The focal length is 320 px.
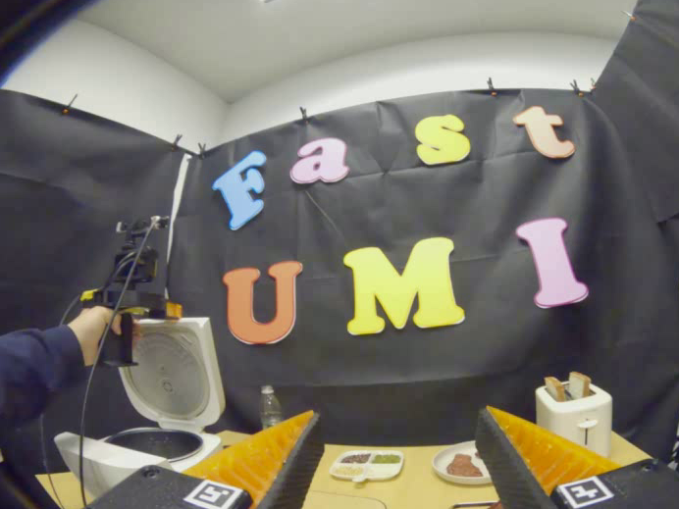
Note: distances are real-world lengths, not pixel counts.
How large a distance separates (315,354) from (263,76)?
2463 mm

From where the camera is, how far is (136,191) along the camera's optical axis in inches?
48.93

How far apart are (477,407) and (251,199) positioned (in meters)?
1.194

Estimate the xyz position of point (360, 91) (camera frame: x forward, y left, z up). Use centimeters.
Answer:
(171.3, -8.0, 116.0)

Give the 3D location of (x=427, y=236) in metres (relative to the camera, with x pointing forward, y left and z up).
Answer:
(0.995, -0.284, 0.069)

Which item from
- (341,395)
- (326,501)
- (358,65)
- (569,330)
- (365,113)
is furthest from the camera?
(358,65)

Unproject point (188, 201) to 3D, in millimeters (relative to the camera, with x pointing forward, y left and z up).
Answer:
(1350, 721, 298)

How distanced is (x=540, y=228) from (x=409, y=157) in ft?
1.839

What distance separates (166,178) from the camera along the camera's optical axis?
4.488 feet

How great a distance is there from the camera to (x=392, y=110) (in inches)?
48.62

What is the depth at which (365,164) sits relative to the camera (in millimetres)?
1176

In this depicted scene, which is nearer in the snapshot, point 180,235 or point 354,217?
point 354,217

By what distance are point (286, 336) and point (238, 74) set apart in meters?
2.419

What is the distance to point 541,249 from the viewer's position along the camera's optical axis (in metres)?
0.809

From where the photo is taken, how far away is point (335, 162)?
3.987 ft

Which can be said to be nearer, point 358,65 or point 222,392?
point 222,392

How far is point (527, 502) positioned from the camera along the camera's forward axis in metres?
0.054

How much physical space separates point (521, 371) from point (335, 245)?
762mm

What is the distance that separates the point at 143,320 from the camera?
53.9 cm

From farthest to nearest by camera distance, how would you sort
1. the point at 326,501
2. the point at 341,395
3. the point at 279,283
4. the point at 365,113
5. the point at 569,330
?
the point at 365,113 > the point at 279,283 > the point at 341,395 > the point at 569,330 > the point at 326,501

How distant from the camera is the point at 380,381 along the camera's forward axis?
34.65 inches

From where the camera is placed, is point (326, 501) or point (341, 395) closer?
point (326, 501)

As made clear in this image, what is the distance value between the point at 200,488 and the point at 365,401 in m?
0.926
